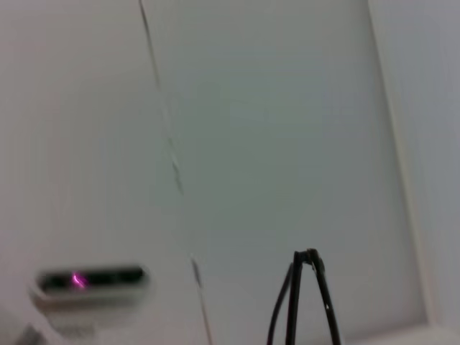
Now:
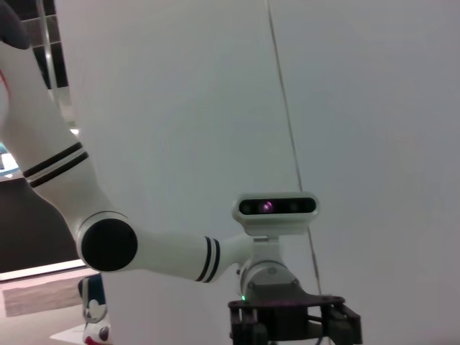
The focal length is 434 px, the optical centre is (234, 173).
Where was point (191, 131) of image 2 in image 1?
[48, 126]
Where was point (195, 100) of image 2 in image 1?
[50, 90]
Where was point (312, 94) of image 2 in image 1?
[188, 83]
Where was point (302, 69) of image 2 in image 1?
[177, 55]
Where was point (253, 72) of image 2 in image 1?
[120, 58]
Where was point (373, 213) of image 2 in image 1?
[257, 210]
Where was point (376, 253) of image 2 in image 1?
[262, 252]
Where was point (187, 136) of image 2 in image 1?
[44, 132]
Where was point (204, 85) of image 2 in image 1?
[61, 72]
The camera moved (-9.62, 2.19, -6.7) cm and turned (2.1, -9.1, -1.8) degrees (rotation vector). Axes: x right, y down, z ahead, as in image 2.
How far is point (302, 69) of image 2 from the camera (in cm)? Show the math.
In image 1: (177, 55)
Lens distortion: small
With the camera's turn undone = (177, 55) rotated by (-2.1, 9.1, 1.8) degrees = (250, 72)
Disparity in x = 250 - 302 = -52 px
Pixels from centre = 250 - 234 = 16 px
Depth = (focal length * move right - pixels from centre * move ahead) / disparity = (434 * (-9.62) - 16 * (-6.7)) / (-52) = (-4175.08 - (-107.2)) / (-52) = -4067.88 / (-52) = 78.2 cm
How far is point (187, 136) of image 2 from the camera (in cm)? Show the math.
In image 1: (44, 132)
Lens distortion: small
With the camera's turn undone = (44, 132) rotated by (-2.1, 9.1, 1.8) degrees = (123, 145)
Disparity in x = 123 - 187 = -64 px
Pixels from centre = 123 - 234 = -111 px
Depth = (focal length * move right - pixels from centre * move ahead) / disparity = (434 * (-9.62) - (-111) * (-6.7)) / (-64) = (-4175.08 - 743.7) / (-64) = -4918.78 / (-64) = 76.9 cm
